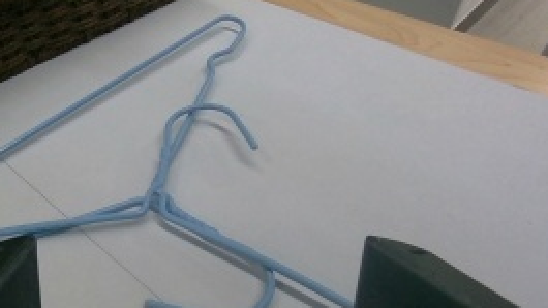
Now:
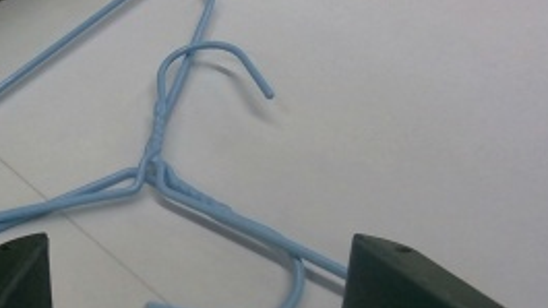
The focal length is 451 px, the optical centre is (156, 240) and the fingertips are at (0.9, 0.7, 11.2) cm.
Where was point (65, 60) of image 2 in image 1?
[89, 113]
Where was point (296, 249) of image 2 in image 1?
[270, 263]
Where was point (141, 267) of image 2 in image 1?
[142, 273]
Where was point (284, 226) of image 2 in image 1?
[262, 246]
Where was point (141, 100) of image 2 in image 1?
[150, 146]
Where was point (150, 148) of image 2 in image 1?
[155, 183]
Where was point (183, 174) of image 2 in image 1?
[181, 204]
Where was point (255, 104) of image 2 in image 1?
[242, 153]
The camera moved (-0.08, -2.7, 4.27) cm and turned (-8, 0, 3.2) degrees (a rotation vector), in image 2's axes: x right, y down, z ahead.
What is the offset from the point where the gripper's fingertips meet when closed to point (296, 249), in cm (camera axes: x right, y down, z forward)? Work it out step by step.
Match in image 1: (270, 263)
Lens distortion: small
Without the rotation = (270, 263) rotated by (8, 0, -3.2) degrees = (270, 193)
Disparity in y = 193 − 249 = -56 px
Pixels from centre = 193 − 240 = -47 px
Depth = (focal length × move down − pixels from centre × move ahead) / disparity = (451 × (-2.7) − (-47) × 4.27) / (-56) = (-1217.7 − (-200.69)) / (-56) = -1017.01 / (-56) = 18.2 cm
Right of the camera = (x − centre x) × depth / focal length = (296 − 156) × 18.2 / 451 = 5.6 cm
Down from the camera = (y − centre y) × depth / focal length = (249 − 240) × 18.2 / 451 = 0.4 cm
Offset = (right, down, depth) − fingertips = (5.6, 0.4, 18.2) − (0.9, 0.7, 11.2) = (4.7, -0.3, 7.0) cm
Is that point where the fingertips would close? no
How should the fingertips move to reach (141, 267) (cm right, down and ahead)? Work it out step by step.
Match in image 1: (142, 273)
Lens distortion: small
Without the rotation = (142, 273) rotated by (8, 0, -3.2) degrees = (142, 211)
Disparity in y = 211 − 267 = -56 px
Pixels from centre = 211 − 240 = -29 px
Depth = (focal length × move down − pixels from centre × move ahead) / disparity = (451 × (-2.7) − (-29) × 4.27) / (-56) = (-1217.7 − (-123.83)) / (-56) = -1093.87 / (-56) = 19.5 cm
Right of the camera = (x − centre x) × depth / focal length = (141 − 156) × 19.5 / 451 = -0.6 cm
Down from the camera = (y − centre y) × depth / focal length = (267 − 240) × 19.5 / 451 = 1.2 cm
Offset = (right, down, depth) − fingertips = (-0.6, 1.2, 19.5) − (0.9, 0.7, 11.2) = (-1.5, 0.5, 8.3) cm
Is that point where the fingertips would close? no
